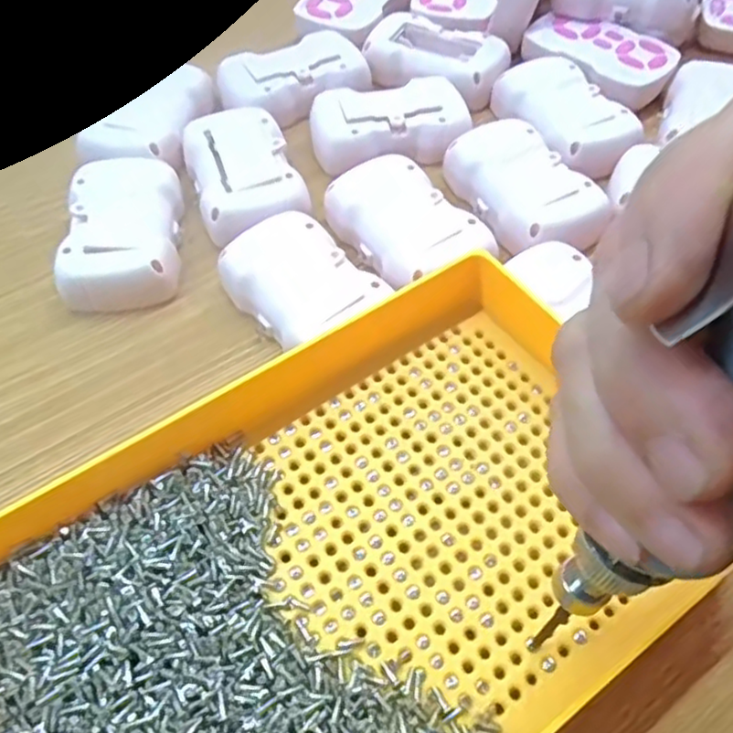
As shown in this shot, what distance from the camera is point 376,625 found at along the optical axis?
0.702 feet

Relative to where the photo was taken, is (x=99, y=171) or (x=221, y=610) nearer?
(x=221, y=610)

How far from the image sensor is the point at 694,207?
0.308 feet

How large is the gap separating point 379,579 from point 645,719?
0.307ft

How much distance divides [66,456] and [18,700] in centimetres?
9.7

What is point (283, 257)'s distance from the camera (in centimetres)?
29.8

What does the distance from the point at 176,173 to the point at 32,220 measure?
0.256 ft

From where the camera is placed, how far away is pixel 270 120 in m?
0.364

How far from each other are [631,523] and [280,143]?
285 mm

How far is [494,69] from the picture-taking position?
0.397 metres

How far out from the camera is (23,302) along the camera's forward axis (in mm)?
316

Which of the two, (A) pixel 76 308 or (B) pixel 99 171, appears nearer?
(A) pixel 76 308

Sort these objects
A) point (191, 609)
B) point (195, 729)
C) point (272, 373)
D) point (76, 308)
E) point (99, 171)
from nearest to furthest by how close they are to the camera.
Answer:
point (195, 729) → point (191, 609) → point (272, 373) → point (76, 308) → point (99, 171)

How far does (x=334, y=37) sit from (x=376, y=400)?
0.260 m

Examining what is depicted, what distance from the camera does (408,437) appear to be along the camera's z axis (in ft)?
0.836

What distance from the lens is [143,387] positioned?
28.5 cm

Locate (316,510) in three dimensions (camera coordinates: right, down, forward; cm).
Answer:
(-1.8, 5.2, 23.8)

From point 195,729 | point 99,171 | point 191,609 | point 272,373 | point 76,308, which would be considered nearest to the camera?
point 195,729

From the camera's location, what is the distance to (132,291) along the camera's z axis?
0.989 feet

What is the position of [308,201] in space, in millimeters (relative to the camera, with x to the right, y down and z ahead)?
(-29, -83, 336)

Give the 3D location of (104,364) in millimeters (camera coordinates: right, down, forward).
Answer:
(-115, -1, 293)

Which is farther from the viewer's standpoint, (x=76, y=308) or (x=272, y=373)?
(x=76, y=308)

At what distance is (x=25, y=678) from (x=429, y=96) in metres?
0.331
